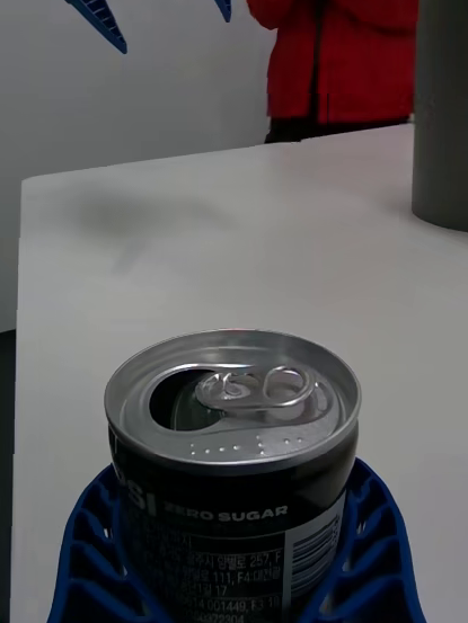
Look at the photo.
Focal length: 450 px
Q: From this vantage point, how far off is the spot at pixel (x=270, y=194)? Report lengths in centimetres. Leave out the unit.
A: 62.9
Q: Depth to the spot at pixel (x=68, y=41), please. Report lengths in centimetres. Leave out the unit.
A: 145.9
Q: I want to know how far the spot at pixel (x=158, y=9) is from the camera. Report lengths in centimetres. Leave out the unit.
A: 151.7
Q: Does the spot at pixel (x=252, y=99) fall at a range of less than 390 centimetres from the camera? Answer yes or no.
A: Yes
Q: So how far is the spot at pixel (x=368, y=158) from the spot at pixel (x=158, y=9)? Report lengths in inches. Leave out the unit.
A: 45.6
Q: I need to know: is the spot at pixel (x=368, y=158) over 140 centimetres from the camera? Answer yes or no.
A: No
